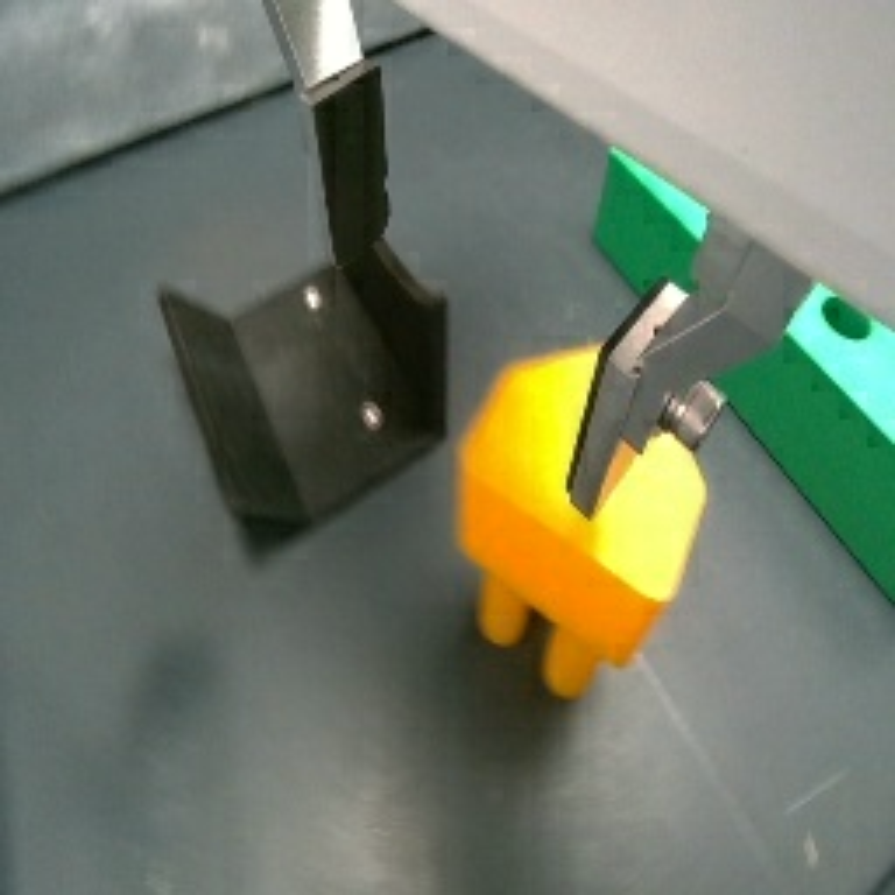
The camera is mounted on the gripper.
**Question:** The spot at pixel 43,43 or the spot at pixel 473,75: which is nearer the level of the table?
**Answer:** It's the spot at pixel 473,75.

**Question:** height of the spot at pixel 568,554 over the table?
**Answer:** Its height is 9.6 cm.

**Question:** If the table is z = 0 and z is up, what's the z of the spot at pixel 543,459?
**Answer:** Its height is 10.0 cm.

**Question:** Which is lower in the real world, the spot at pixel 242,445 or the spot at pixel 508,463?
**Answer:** It's the spot at pixel 242,445.

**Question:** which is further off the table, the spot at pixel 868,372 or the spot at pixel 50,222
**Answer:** The spot at pixel 868,372 is higher.

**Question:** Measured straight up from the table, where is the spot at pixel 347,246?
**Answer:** It's 11.5 cm up.

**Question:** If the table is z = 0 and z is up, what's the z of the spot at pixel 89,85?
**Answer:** It's 3.0 cm up.

